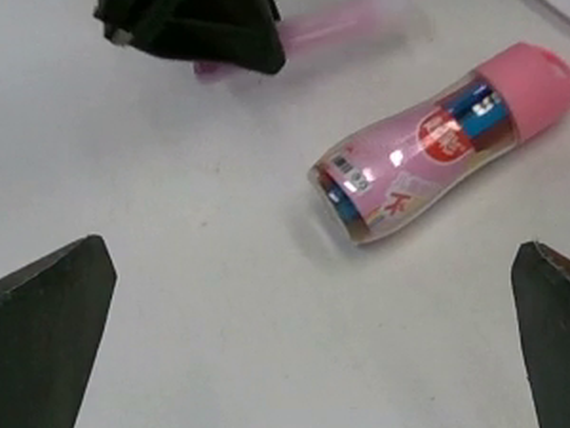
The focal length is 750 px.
width of the bottle @ (394,166) ... 4.0 cm
the bottle @ (394,166) tip-to-tip length ... 13.0 cm
camera range to the bottle @ (394,166) ... 33.3 cm
distance between the bottle @ (394,166) and the pink pen @ (361,18) ... 10.6 cm
